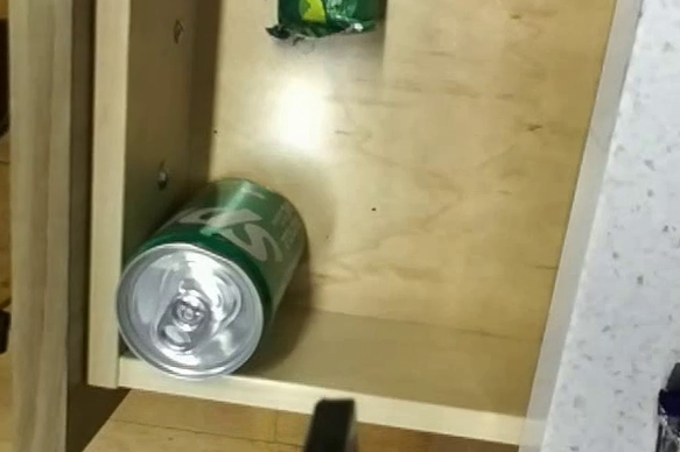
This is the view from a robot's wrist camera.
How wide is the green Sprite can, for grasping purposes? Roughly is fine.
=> 0.05 meters wide.
